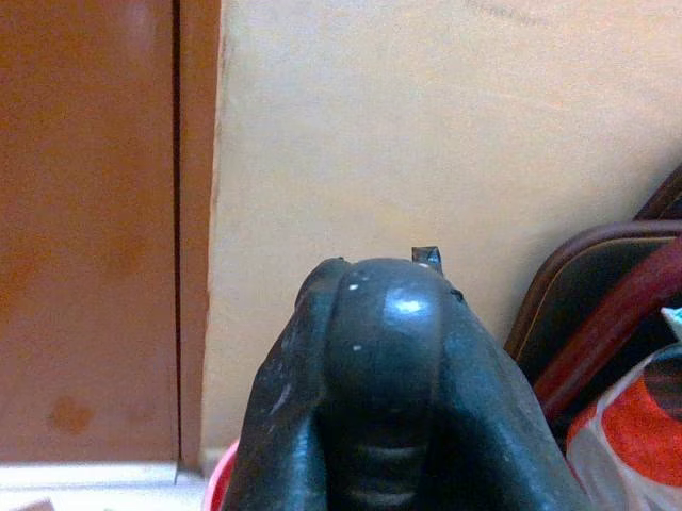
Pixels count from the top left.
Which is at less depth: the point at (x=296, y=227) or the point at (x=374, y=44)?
point at (x=374, y=44)
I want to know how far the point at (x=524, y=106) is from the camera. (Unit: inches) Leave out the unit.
17.9
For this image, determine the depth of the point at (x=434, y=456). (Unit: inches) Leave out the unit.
2.4
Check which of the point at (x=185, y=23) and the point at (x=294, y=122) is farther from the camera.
point at (x=294, y=122)
